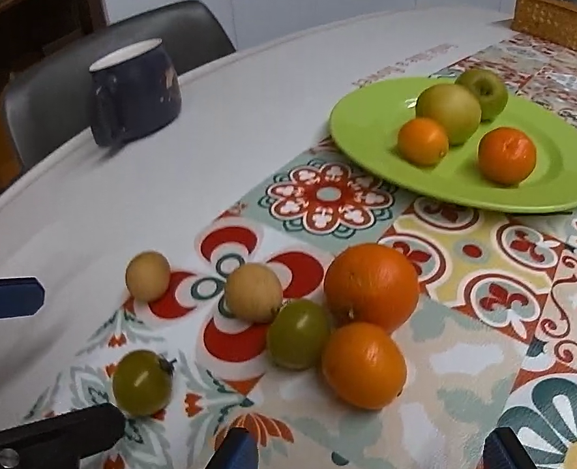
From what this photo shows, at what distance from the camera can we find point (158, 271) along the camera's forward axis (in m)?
0.205

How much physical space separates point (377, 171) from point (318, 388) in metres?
0.139

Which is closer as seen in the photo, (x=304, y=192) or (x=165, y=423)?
(x=165, y=423)

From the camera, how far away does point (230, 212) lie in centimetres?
26.3

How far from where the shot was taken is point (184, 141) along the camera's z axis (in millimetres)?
358

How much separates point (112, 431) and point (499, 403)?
0.154 meters

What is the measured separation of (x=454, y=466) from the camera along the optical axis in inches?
4.94

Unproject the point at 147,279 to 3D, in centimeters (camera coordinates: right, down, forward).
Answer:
(-7.5, 2.0, 20.2)

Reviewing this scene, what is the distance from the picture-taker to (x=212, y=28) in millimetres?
589

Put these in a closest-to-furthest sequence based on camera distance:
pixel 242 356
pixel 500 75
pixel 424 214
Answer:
1. pixel 242 356
2. pixel 424 214
3. pixel 500 75

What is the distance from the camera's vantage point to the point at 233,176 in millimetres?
297

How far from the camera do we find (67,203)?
1.044ft

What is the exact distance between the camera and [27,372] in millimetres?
191

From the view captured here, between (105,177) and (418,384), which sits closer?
(418,384)

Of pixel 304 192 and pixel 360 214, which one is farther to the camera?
pixel 304 192

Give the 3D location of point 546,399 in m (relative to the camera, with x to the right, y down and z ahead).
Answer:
(0.112, 0.069, 0.138)

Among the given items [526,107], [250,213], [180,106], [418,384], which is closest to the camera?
[418,384]

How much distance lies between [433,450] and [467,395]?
3.0 centimetres

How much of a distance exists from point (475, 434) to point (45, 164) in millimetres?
471

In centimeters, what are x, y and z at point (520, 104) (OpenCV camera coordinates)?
(21.1, -13.7, 32.8)

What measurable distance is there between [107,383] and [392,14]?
33.91 inches

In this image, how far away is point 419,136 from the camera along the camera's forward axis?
0.844 feet

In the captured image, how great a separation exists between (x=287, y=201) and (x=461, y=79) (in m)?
0.192
